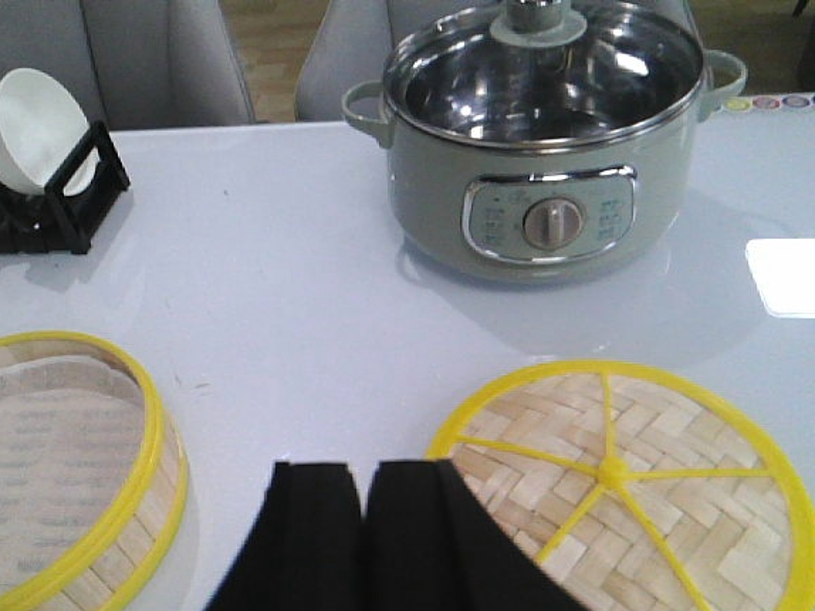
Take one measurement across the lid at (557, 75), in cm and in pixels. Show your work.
Real size ≈ 23.2 cm
Endpoints: (385, 75), (702, 75)
Apparent size = 702 - 385 = 317 px
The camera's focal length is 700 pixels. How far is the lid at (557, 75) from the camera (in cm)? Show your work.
Distance = focal length · real size / apparent size = 700 · 23.2 / 317 = 51.2 cm
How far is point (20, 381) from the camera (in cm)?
51.5
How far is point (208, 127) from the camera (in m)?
0.882
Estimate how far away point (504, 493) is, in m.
0.413
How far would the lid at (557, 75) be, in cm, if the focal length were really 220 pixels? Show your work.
Distance = focal length · real size / apparent size = 220 · 23.2 / 317 = 16.1 cm
